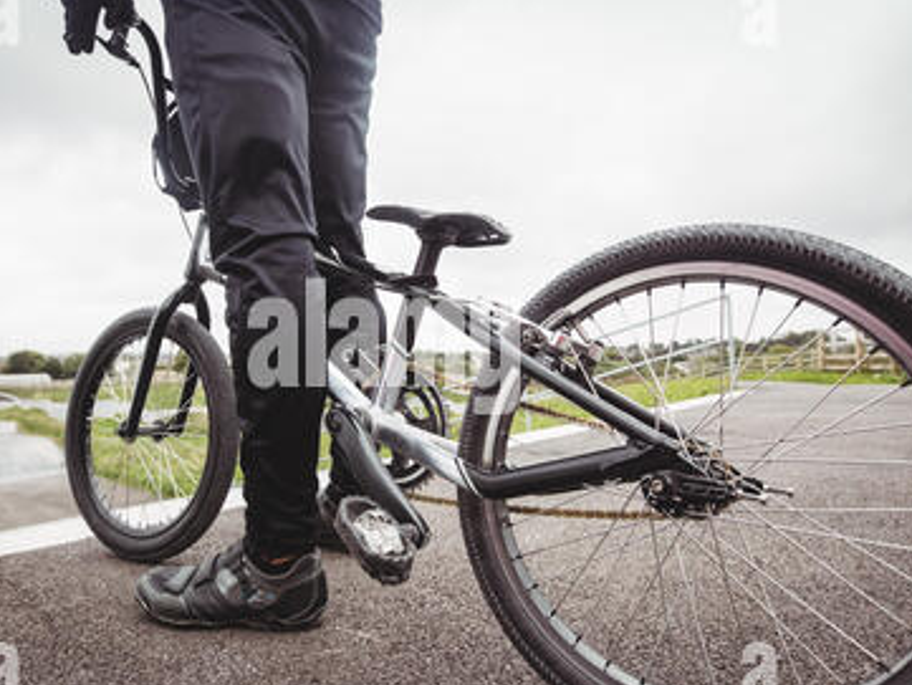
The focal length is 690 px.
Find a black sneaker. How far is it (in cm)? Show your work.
Location: (236, 592)
Edge pixels: (137, 592), (327, 592)
Size in pixels = 327 - 137 = 190 px
Actual size ~ 28.0 cm
Distance from the camera = focal length * actual size / size in pixels = 690 * 28.0 / 190 = 101.7 cm
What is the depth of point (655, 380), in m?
0.886
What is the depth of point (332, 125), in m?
1.110
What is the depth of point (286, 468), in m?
0.961
